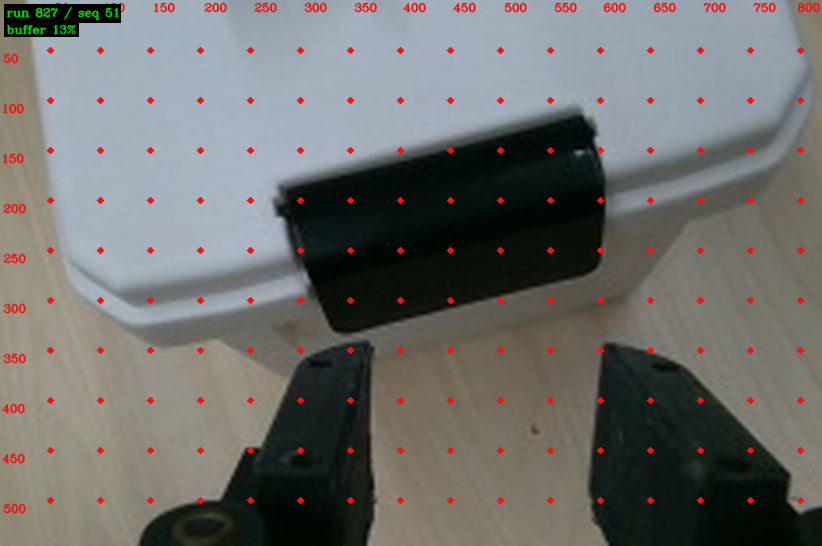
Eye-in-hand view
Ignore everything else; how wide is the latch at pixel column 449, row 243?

around 3.6 centimetres

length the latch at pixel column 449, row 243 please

around 6.7 centimetres

